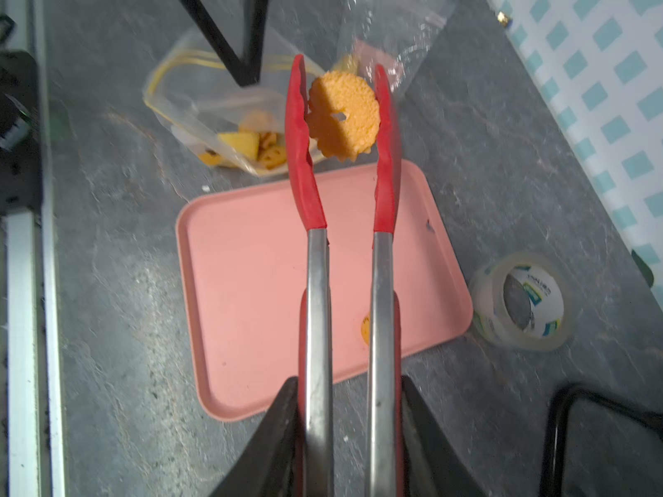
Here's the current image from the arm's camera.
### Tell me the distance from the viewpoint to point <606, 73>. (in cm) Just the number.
38.7

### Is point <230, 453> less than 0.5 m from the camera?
yes

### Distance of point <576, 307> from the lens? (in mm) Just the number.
351

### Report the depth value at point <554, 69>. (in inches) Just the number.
17.9

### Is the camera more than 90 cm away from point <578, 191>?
no

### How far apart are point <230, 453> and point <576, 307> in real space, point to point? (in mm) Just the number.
442

